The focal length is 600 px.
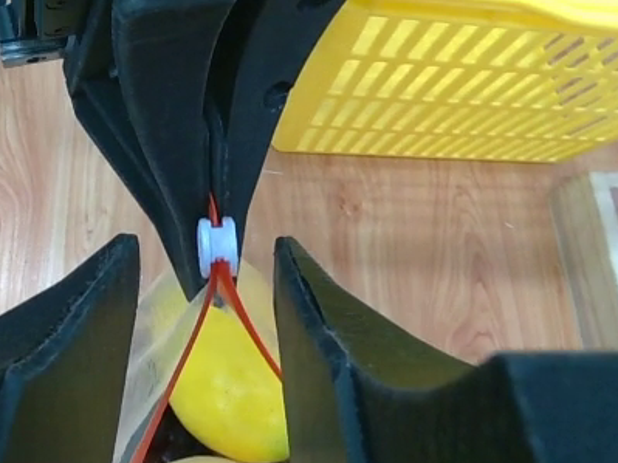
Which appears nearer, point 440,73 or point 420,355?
point 420,355

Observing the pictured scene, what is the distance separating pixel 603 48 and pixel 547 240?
23.3cm

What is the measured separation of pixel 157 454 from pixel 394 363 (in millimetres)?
301

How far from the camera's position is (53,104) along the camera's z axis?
0.43 meters

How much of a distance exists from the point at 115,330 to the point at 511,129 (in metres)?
0.38

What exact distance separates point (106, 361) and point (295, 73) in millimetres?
78

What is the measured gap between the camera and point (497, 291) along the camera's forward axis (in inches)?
19.21

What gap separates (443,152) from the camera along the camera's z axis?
0.48 metres

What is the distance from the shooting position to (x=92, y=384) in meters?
0.09

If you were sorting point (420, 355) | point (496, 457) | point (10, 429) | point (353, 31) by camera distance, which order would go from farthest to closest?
1. point (353, 31)
2. point (420, 355)
3. point (10, 429)
4. point (496, 457)

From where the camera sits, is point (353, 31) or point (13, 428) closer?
point (13, 428)

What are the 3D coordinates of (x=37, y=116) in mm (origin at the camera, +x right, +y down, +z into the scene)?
(-202, -85, 423)

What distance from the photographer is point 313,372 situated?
0.09 metres

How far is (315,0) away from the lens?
11.9 centimetres

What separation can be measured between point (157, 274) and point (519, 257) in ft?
0.93

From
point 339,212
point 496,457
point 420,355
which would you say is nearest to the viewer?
point 496,457

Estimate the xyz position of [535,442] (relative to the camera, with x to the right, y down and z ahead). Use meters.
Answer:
(0.011, 0.011, 0.033)

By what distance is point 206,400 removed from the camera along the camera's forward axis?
29.0 cm

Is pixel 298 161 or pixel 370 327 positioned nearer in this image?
pixel 370 327

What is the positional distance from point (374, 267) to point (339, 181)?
0.07 m

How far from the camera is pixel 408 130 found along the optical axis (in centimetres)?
42.7

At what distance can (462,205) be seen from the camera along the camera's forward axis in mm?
503

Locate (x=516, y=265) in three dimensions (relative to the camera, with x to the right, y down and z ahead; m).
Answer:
(0.161, 0.025, 0.500)
